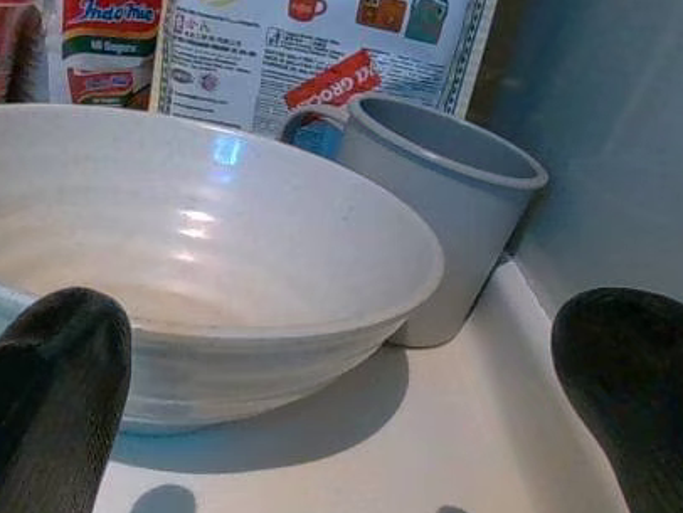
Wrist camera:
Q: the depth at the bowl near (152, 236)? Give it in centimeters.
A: 26
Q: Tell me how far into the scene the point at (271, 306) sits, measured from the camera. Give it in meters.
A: 0.25
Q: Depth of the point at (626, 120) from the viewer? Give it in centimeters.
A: 24
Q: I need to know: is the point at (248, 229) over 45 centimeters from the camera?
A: No.
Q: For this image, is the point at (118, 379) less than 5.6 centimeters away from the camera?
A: No.
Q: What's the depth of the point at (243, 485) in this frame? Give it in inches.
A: 7
